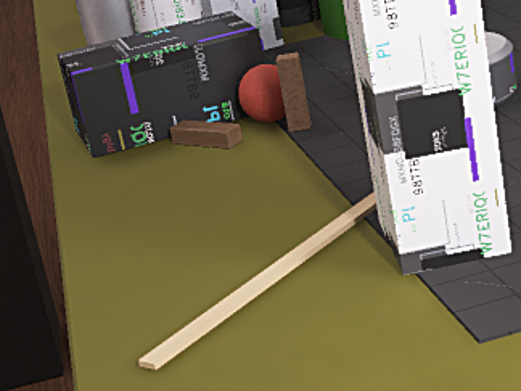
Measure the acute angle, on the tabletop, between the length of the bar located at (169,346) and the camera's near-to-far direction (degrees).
42

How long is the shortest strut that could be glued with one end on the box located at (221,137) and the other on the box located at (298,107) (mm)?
32

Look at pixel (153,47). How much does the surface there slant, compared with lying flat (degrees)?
2

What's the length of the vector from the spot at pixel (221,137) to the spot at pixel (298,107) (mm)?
56

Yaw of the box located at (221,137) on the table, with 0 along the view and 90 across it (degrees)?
49

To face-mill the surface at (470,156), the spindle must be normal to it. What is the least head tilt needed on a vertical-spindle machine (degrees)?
90

